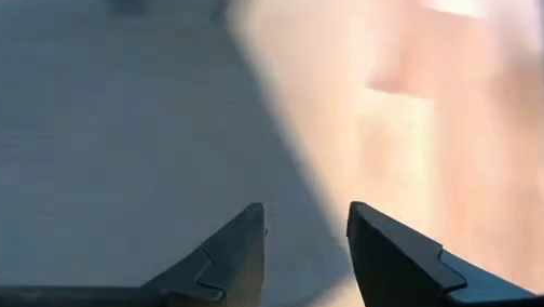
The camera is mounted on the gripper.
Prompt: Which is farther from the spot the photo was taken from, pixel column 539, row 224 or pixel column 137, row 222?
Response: pixel column 539, row 224

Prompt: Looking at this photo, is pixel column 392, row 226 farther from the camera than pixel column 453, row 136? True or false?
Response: false

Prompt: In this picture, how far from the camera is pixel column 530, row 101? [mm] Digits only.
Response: 240

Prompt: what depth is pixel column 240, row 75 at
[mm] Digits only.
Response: 217

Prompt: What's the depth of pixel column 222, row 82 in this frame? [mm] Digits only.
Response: 214

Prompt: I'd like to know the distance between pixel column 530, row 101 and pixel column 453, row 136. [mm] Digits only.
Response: 67

